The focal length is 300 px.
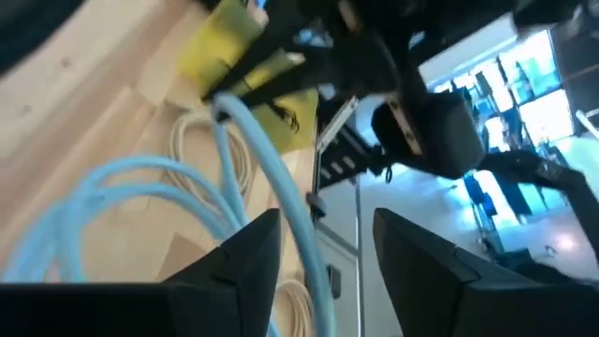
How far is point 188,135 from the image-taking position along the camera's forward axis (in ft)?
1.406

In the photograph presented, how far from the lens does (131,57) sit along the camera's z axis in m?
0.404

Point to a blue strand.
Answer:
(282, 188)

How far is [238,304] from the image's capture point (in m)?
0.059

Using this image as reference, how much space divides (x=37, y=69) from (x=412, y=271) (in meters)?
0.402

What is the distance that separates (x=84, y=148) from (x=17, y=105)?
64 mm

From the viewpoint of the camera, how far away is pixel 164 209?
0.358 m

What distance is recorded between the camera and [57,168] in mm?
289

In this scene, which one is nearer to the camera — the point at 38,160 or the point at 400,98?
the point at 400,98

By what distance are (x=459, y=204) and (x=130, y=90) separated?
224.59 inches

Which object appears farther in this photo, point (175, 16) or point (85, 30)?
point (175, 16)

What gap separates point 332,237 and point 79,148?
210.5cm

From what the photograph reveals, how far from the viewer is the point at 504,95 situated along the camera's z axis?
14.633 ft

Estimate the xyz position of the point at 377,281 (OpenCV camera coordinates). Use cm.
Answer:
(64.3, 92.7, 255.5)

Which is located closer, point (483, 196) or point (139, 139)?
point (139, 139)

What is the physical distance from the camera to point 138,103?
1.267ft

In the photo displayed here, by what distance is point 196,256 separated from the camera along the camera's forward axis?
1.200ft

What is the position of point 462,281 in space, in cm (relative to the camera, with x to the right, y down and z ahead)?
(3.1, 2.1, 5.9)
